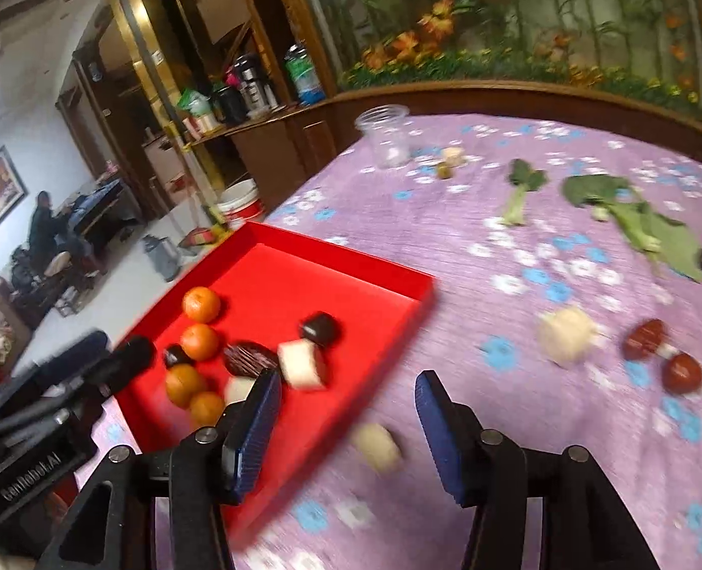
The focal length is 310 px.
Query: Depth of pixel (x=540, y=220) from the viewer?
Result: about 27.7 cm
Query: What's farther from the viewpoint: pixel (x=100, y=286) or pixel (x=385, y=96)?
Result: pixel (x=100, y=286)
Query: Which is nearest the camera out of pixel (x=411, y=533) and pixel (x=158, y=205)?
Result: pixel (x=411, y=533)
